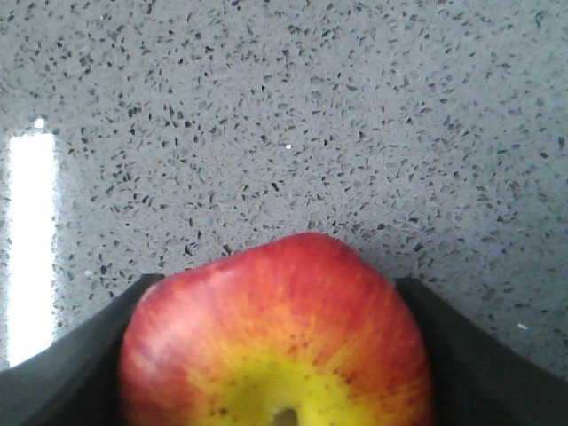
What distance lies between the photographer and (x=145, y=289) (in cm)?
9.7

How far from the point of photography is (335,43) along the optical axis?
150mm

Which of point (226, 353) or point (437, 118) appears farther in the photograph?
point (437, 118)

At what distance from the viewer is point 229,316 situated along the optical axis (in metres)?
0.077

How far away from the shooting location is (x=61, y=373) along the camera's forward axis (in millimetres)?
72

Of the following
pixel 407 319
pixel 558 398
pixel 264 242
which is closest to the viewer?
pixel 558 398

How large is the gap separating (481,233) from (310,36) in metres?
0.087

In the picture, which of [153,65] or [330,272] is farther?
[153,65]

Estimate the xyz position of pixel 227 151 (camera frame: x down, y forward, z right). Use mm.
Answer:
(-16, 145, -18)

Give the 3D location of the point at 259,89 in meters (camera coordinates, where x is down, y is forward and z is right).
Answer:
(-0.037, 0.148, -0.008)

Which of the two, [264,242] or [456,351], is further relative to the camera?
[264,242]

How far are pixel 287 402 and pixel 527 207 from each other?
108mm

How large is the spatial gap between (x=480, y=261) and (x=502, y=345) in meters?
0.065

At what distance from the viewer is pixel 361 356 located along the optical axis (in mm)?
77

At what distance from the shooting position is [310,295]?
78 millimetres

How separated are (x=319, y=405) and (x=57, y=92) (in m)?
0.130

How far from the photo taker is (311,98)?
0.149 metres

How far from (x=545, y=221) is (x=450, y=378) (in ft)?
0.288

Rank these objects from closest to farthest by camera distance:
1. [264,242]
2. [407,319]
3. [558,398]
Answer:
[558,398] < [407,319] < [264,242]

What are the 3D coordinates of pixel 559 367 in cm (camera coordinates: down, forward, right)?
(5.3, 13.7, 8.7)

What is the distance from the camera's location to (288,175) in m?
0.146

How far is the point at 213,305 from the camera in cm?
7.8

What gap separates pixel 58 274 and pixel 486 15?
6.59 inches
